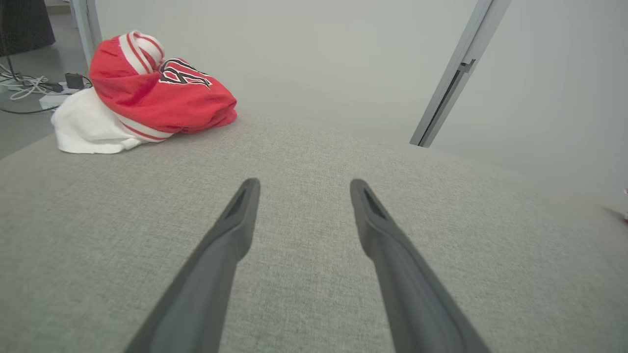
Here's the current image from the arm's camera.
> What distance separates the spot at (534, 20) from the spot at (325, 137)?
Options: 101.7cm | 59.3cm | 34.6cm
59.3cm
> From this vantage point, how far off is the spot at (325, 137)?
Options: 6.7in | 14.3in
14.3in
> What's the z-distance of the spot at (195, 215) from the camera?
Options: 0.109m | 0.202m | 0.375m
0.202m
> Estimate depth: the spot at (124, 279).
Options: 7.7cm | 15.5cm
15.5cm
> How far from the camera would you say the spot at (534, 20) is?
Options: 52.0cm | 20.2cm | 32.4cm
52.0cm
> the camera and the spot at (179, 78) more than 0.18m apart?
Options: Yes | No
Yes
